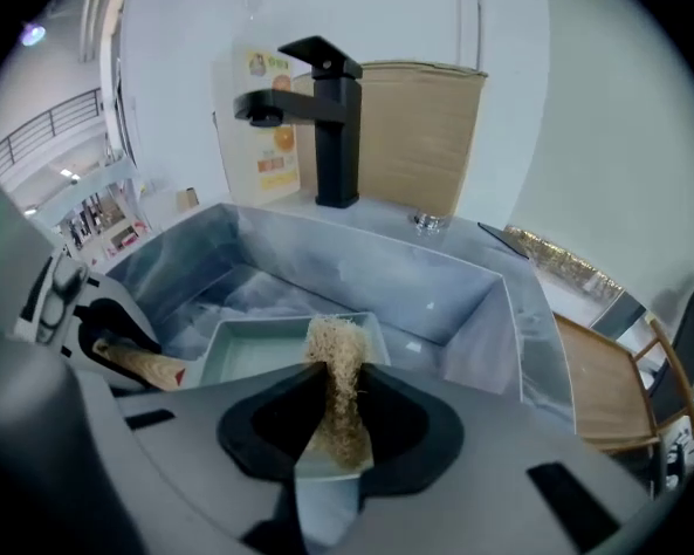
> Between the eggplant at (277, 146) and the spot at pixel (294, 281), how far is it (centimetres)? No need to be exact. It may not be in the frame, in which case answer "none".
none
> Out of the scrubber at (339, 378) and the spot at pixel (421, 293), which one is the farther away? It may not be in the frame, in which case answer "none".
the spot at pixel (421, 293)
